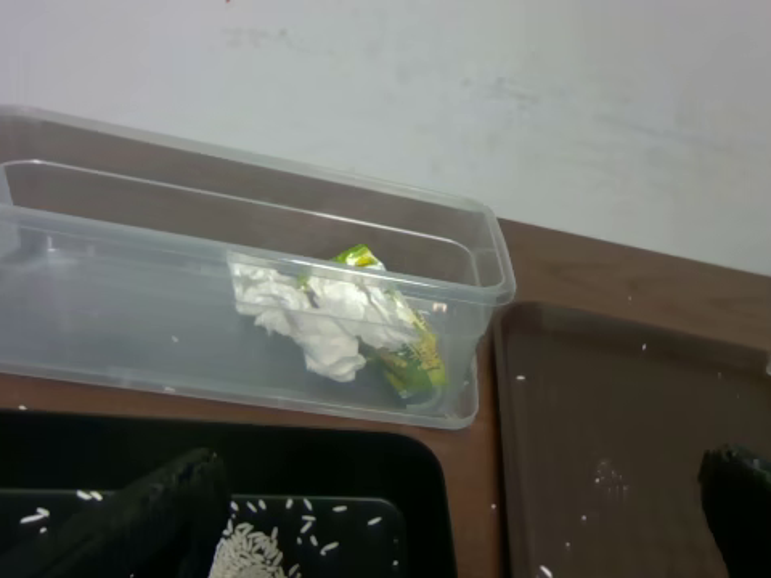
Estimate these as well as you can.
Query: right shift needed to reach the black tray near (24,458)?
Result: No.
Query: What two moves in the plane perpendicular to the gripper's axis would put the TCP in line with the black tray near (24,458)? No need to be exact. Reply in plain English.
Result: The alignment correction needed for the black tray near (24,458) in the gripper frame is 8 in to the left and 4 in down.
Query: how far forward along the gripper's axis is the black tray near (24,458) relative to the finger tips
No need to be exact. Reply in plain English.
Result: Counting only the direction the gripper points, the black tray near (24,458) is ahead of the jaw tips by 4 in.
